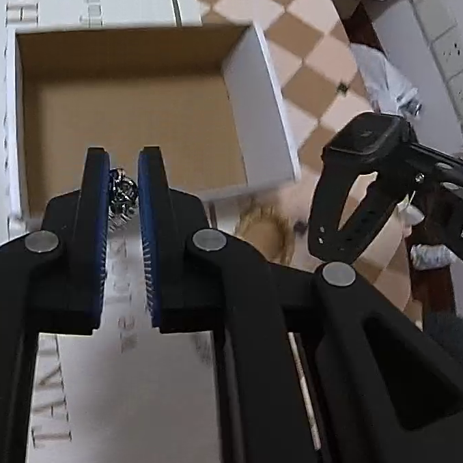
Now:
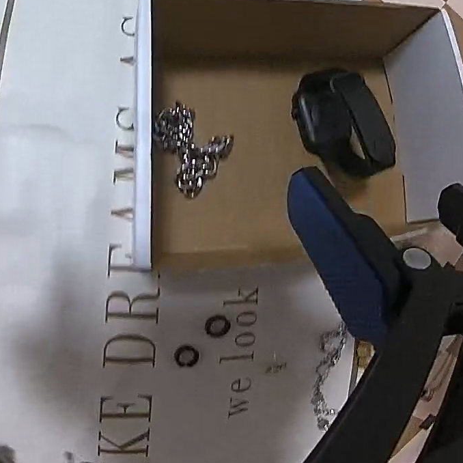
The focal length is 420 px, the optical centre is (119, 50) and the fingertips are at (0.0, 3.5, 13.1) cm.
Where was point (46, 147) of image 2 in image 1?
out of view
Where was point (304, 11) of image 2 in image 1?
[136, 35]
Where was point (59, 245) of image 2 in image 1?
out of view
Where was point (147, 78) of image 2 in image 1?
[12, 99]
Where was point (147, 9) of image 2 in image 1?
[13, 44]
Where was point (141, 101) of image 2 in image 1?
[10, 115]
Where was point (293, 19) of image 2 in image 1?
[131, 42]
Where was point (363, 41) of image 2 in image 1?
[197, 52]
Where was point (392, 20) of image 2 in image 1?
[214, 35]
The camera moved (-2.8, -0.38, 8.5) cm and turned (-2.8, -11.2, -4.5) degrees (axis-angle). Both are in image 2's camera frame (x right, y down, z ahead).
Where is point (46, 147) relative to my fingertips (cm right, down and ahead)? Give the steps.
In image 1: out of view, so can't triangulate
Estimated depth ≈ 22.8 cm
Right of the camera ≈ -4.1 cm
Down from the camera ≈ 5.5 cm
Offset = (right, down, depth) − fingertips = (-4.1, 5.5, 22.8) − (0.0, 3.5, 13.1) = (-4.1, 2.0, 9.7) cm
Would the fingertips close on that exact spot? no
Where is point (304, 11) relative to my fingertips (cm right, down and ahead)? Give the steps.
In image 1: (136, 35)
Lens distortion: too large to triangulate
Estimated depth ≈ 19.8 cm
Right of the camera ≈ 9.4 cm
Down from the camera ≈ -2.0 cm
Offset = (right, down, depth) − fingertips = (9.4, -2.0, 19.8) − (0.0, 3.5, 13.1) = (9.4, -5.5, 6.7) cm
Would the fingertips close on that exact spot? no
